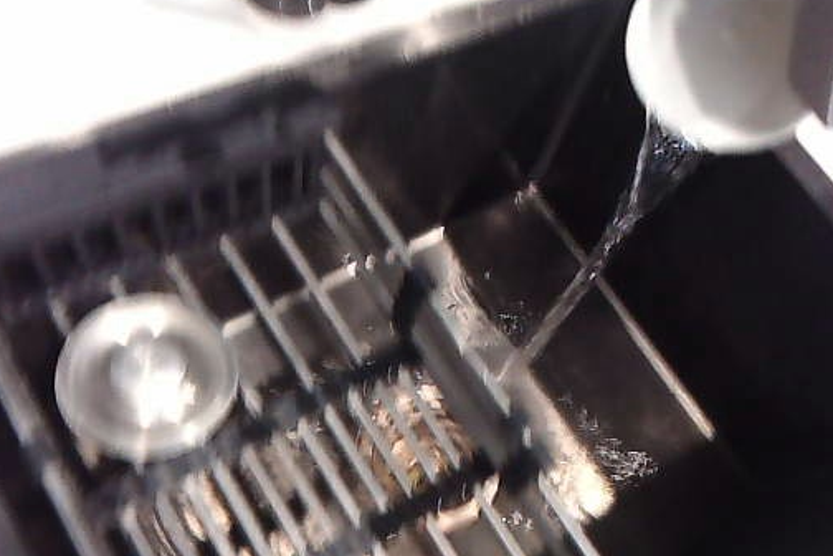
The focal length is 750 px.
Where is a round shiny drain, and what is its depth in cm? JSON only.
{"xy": [146, 378], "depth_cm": 38.1}
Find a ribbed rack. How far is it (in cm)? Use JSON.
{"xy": [361, 474], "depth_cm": 40.4}
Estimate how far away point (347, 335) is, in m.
0.43
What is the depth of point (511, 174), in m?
0.63
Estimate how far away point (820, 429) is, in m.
0.53
